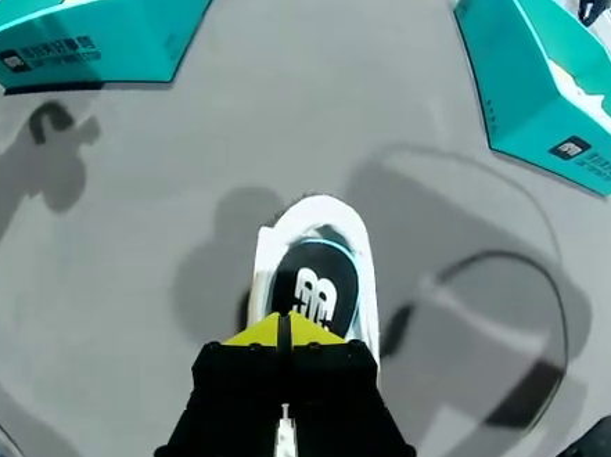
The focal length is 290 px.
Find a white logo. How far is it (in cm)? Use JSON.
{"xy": [316, 294], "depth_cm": 19.2}
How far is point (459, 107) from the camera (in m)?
0.322
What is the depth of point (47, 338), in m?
0.229
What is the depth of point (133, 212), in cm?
27.1
